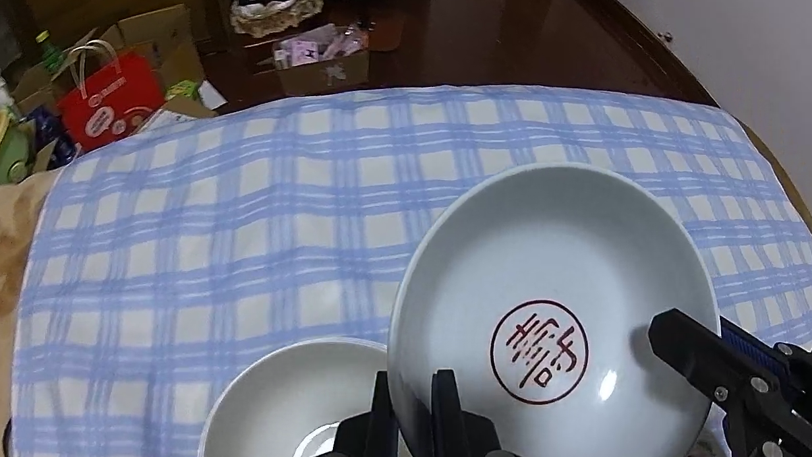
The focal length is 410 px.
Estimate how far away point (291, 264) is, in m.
0.265
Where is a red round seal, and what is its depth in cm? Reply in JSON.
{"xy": [553, 330], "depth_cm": 14.9}
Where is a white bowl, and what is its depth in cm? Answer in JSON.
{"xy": [283, 415], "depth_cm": 20.3}
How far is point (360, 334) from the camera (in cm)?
24.6
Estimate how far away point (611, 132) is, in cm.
34.6
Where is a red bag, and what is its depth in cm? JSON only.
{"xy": [109, 99], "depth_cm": 61.8}
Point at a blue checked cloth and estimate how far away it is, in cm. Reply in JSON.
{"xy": [289, 217], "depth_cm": 27.9}
